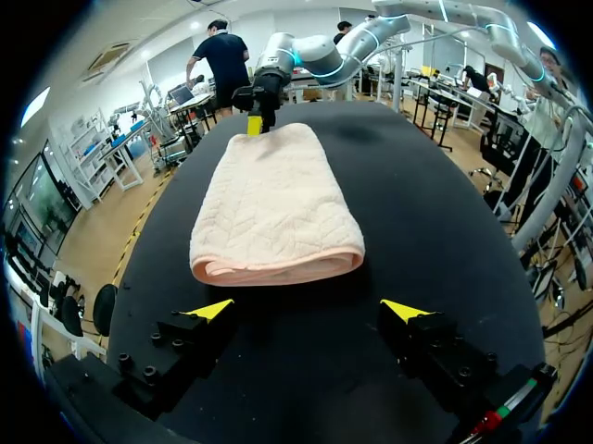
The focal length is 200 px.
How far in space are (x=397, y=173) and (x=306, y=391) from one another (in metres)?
0.354

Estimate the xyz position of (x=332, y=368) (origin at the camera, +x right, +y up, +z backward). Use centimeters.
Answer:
(2.6, -12.8, -14.5)

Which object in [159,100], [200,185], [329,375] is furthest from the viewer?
[159,100]

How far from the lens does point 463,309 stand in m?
0.158

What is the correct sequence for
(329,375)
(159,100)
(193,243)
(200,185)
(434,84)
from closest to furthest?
1. (329,375)
2. (193,243)
3. (200,185)
4. (434,84)
5. (159,100)

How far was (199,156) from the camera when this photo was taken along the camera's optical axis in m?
0.441

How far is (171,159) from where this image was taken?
6.398 feet

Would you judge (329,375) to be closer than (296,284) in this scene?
Yes

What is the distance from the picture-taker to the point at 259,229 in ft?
0.677

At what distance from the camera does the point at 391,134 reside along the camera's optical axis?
0.427m

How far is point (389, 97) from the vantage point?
8.825 feet

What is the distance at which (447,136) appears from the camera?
7.100ft

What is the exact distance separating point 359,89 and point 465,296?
4375mm

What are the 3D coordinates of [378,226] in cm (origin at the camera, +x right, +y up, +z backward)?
(9.9, 0.3, -24.8)

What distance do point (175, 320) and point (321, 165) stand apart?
0.269 meters

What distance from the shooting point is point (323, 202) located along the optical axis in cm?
22.3

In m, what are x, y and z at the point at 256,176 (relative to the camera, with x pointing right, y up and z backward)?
(-0.072, 0.079, -0.282)

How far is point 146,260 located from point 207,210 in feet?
0.505

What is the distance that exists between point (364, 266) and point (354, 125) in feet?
1.364

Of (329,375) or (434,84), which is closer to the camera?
(329,375)

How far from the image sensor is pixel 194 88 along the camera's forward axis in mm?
2657

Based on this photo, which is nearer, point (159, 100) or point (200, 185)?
point (200, 185)

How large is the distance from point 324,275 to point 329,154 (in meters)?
0.265
